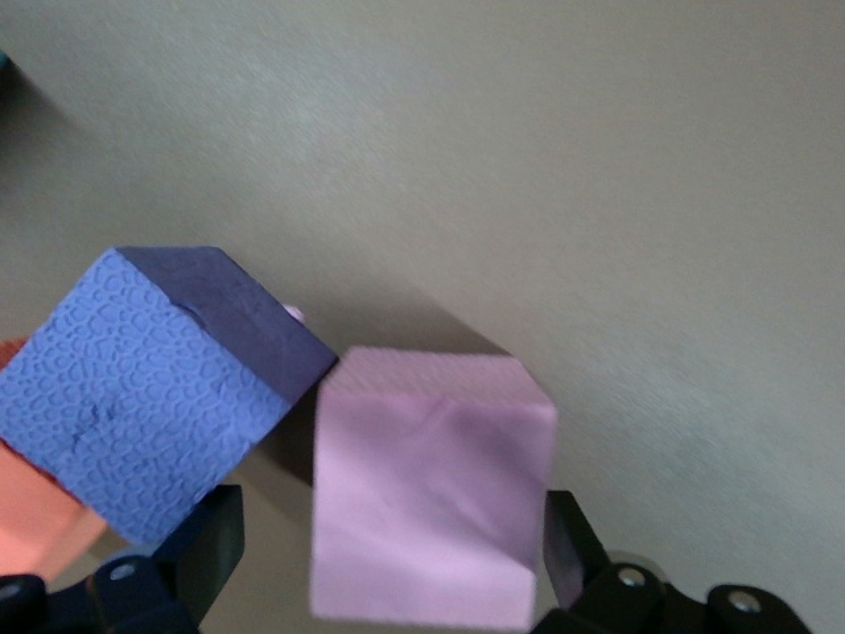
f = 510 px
If you removed whichever of the dark blue block seen at (x=147, y=390) or the lilac block seen at (x=431, y=494) is further left in the image, which would remain?
the lilac block
Would a gripper moving from the lilac block seen at (x=431, y=494) to the dark blue block seen at (x=147, y=390) need to go rightward in the frame?
no
